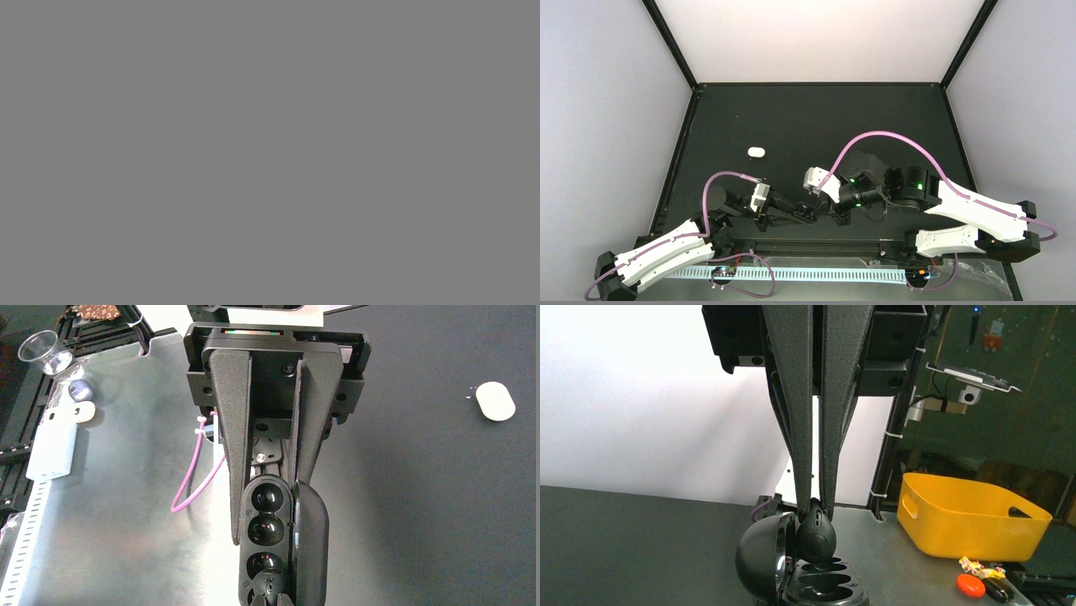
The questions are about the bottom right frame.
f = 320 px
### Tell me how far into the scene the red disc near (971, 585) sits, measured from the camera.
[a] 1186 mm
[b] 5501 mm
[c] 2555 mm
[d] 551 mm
[d]

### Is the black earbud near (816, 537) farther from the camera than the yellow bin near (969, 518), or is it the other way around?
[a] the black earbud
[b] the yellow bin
[b]

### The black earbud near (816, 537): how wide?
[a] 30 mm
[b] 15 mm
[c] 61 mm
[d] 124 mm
[b]

